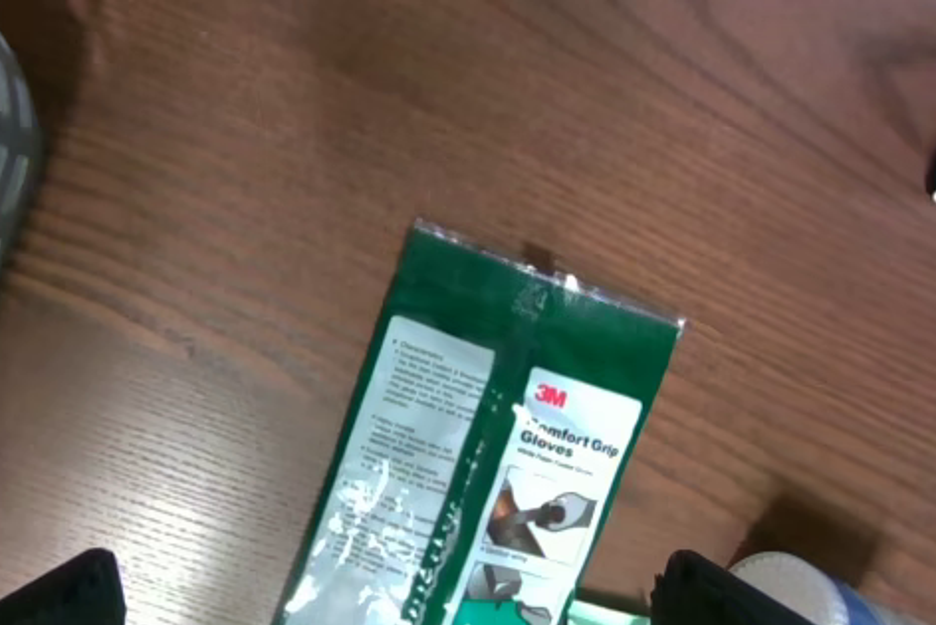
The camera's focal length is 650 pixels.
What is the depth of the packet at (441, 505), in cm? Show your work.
Real span ≈ 13.4 cm
Edge pixels: (332, 465), (585, 559)
Span in pixels = √((585 - 332)² + (559 - 465)²) = 270 px
Depth = focal length × real span / span in pixels = 650 × 13.4 / 270 = 32.3 cm
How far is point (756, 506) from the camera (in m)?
0.340
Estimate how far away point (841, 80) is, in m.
0.312
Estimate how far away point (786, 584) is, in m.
0.306
